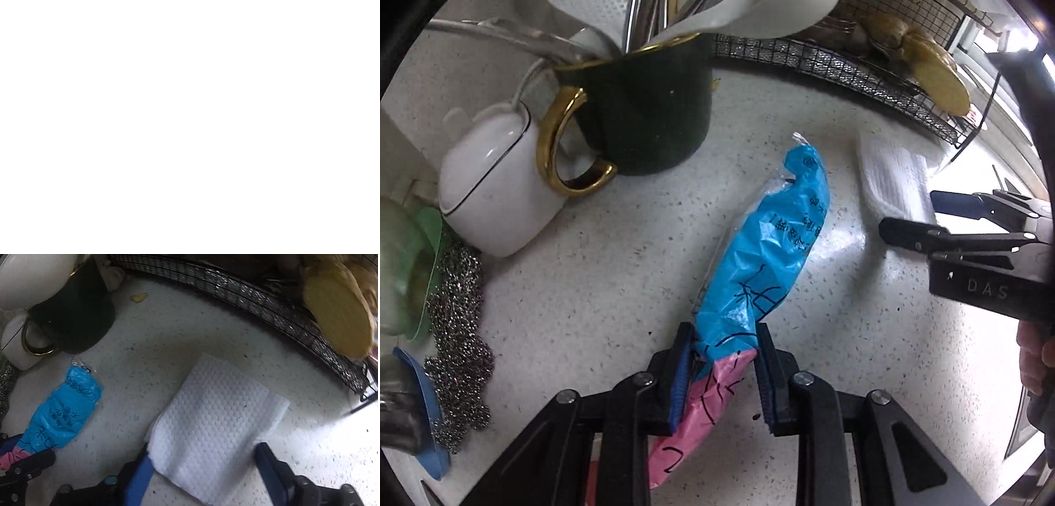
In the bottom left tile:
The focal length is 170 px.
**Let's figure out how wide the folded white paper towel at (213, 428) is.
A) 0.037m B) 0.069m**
B) 0.069m

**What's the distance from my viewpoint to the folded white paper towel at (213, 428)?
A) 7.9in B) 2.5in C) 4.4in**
C) 4.4in

